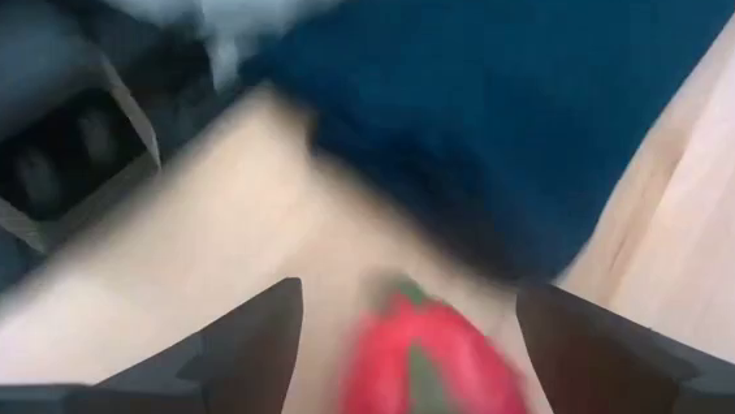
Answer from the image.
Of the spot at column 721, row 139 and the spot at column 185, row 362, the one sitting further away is the spot at column 721, row 139.
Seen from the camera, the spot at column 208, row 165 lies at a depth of 6 inches.
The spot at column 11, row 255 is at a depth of 5 inches.
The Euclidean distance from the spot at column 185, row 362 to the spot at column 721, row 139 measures 9 inches.
